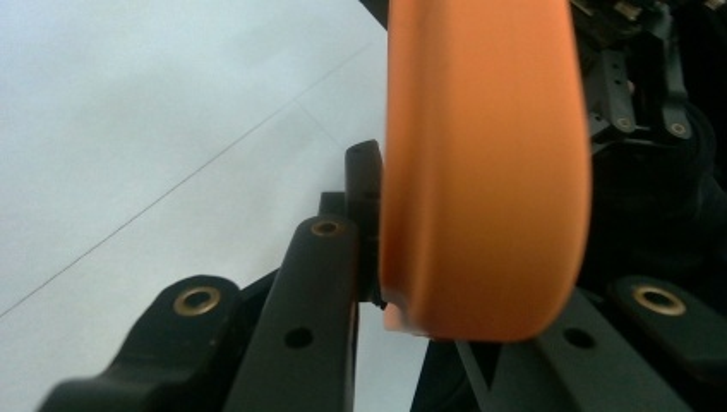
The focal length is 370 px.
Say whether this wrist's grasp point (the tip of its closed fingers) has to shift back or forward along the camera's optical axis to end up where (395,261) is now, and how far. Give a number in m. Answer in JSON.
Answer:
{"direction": "back", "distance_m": 0.047}

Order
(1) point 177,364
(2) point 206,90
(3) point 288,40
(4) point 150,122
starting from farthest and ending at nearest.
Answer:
(3) point 288,40
(2) point 206,90
(4) point 150,122
(1) point 177,364

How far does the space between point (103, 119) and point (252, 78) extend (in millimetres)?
117

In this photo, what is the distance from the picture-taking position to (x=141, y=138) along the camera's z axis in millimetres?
211

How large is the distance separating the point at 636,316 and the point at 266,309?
61 mm

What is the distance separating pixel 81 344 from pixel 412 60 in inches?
7.00

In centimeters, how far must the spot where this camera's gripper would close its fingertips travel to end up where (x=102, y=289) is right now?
14.3

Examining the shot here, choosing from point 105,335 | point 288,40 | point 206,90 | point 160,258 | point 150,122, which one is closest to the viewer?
point 105,335

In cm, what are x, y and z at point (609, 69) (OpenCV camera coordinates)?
(11.6, -6.5, 17.5)

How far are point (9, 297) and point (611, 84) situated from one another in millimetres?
272

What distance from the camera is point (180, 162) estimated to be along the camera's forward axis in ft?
0.722

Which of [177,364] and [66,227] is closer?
[177,364]

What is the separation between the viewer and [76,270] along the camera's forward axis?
0.539 feet

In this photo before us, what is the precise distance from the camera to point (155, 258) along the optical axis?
0.187 metres

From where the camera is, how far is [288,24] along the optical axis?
35.6 cm

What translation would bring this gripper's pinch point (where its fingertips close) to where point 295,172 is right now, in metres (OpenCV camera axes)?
(-0.055, -0.020, 0.166)

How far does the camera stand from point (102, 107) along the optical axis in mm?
205

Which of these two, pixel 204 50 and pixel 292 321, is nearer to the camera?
pixel 292 321

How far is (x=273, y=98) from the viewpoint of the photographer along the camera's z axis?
0.295 m

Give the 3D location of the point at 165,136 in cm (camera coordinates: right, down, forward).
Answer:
(-11.9, -4.2, 22.1)

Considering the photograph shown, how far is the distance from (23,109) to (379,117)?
0.276m

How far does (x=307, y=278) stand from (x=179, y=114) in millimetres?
210

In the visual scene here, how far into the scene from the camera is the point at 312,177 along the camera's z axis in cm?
28.4

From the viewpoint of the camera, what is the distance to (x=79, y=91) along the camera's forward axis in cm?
20.1

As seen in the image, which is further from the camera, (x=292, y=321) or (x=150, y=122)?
(x=150, y=122)

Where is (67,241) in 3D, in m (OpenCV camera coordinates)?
(-0.134, 0.016, 0.168)

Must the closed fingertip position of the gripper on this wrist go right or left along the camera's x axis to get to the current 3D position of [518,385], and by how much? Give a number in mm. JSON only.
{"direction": "right", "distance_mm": 20}
